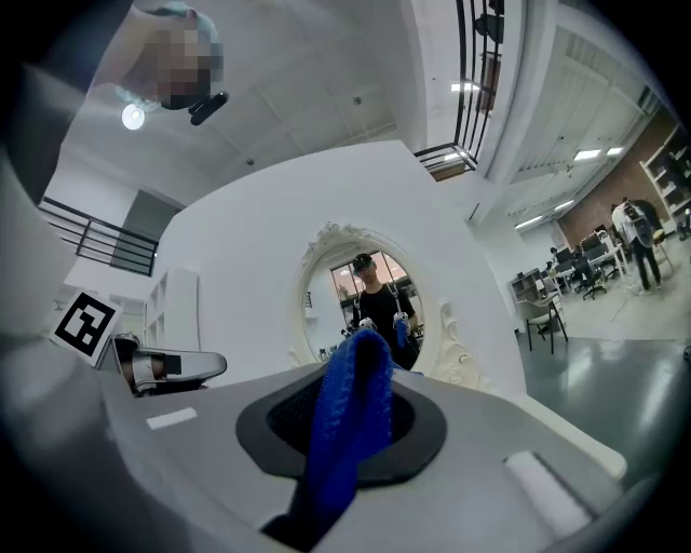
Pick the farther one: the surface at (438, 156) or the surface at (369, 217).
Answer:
surface at (438, 156)
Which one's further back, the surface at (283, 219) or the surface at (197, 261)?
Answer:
surface at (197, 261)
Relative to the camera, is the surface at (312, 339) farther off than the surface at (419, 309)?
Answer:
Yes
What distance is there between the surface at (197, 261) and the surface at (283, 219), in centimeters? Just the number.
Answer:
101.6
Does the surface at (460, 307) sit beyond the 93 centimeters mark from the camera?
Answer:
No
